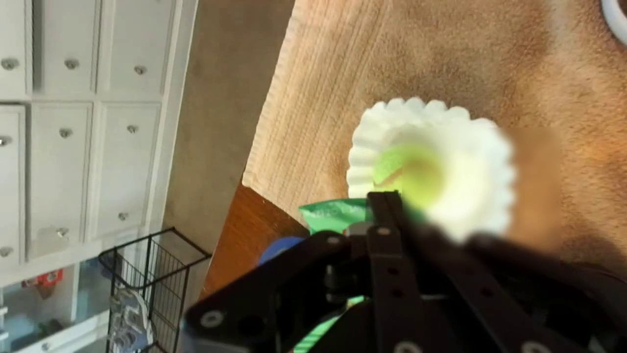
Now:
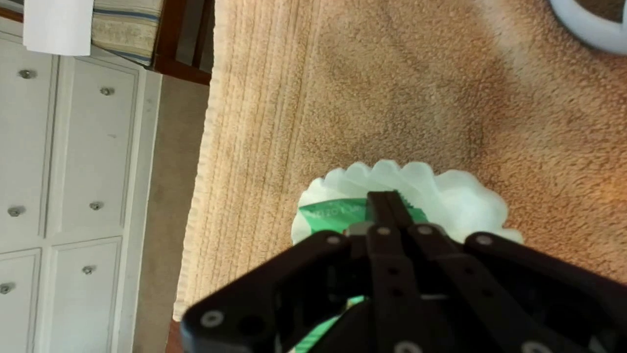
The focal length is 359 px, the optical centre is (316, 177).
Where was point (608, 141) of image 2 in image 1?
[600, 116]
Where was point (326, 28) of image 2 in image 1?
out of view
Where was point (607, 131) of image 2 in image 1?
[602, 108]
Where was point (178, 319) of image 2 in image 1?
[245, 183]
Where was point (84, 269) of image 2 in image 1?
[129, 128]
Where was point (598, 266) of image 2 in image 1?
[563, 198]
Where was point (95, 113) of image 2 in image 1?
out of view
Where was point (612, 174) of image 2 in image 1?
[594, 140]
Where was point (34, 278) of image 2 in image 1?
[87, 128]
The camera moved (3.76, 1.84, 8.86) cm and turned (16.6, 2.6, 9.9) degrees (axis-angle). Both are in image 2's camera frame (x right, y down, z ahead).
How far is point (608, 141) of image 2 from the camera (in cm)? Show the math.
Same point in image 1: (600, 116)
Lens distortion: small
Corrected for the turn = (600, 116) rotated by (-16.6, -2.6, -9.9) degrees = (563, 177)
Shift in x = 563 - 608 = -45 px
Pixels from centre = 563 - 316 = 247 px
Depth = (focal length * move right - pixels from centre * move ahead) / shift = (359 * 3.76 - 247 * 8.86) / (-45) = (1349.84 - 2188.42) / (-45) = -838.58 / (-45) = 18.6 cm
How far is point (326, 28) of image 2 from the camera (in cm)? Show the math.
Same point in image 1: out of view, so can't triangulate
Depth by eye ≈ 28.2 cm
